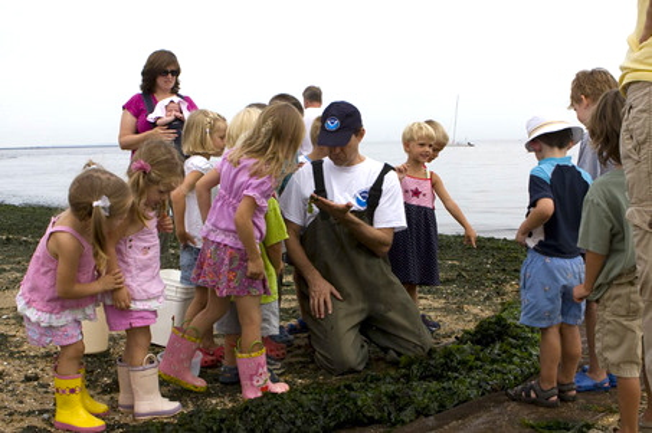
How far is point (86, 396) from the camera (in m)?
4.172
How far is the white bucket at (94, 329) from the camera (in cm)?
517.6
